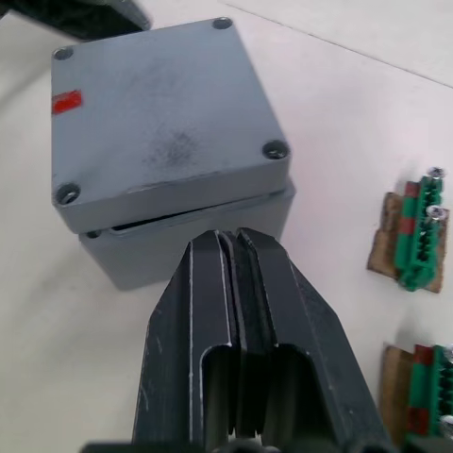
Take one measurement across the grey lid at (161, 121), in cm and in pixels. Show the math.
Physical span ≈ 6.7 cm
Edge pixels: (53, 144), (266, 100)
Apparent span = sqrt((266 - 53)^2 + (144 - 100)^2) = 217 px
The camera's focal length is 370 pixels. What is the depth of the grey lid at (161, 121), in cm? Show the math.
Distance from the camera = focal length * physical span / apparent span = 370 * 6.7 / 217 = 11.4 cm
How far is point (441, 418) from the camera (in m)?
0.11
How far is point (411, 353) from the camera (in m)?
0.13
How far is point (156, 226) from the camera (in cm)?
11.4
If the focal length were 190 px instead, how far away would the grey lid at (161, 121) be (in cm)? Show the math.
Distance from the camera = focal length * physical span / apparent span = 190 * 6.7 / 217 = 5.9 cm
